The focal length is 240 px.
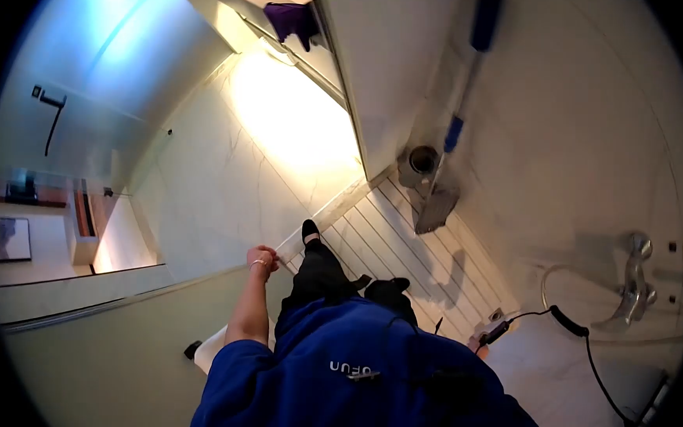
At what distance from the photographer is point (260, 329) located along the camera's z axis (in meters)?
0.357

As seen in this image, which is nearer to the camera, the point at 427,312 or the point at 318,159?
the point at 427,312

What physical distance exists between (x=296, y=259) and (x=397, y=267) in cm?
55.5

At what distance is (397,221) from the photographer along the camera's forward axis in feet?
4.045

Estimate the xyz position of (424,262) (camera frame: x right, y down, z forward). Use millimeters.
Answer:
(444, 261, 1210)

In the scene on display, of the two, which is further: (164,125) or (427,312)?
(164,125)

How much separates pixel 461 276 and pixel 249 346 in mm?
1217

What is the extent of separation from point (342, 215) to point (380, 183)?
0.267 m

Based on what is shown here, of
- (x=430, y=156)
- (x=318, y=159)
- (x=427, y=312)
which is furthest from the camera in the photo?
(x=318, y=159)

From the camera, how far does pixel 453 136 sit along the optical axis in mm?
523

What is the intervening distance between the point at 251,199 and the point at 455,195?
1107mm

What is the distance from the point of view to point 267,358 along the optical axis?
209 mm

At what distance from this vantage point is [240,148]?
4.544 ft

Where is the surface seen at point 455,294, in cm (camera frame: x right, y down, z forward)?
(63.0, 44.9, 116.6)

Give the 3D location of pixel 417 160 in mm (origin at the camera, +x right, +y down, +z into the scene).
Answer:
(290, -206, 876)

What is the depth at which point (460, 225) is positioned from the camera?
1.150 meters

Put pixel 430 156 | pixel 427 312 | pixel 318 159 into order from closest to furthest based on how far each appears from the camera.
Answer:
pixel 430 156, pixel 427 312, pixel 318 159

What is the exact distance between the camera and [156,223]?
142.1 centimetres

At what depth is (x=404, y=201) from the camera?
1225 mm

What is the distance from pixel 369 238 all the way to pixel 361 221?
0.100 m

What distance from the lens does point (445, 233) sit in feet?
3.898

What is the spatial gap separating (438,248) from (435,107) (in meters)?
0.800
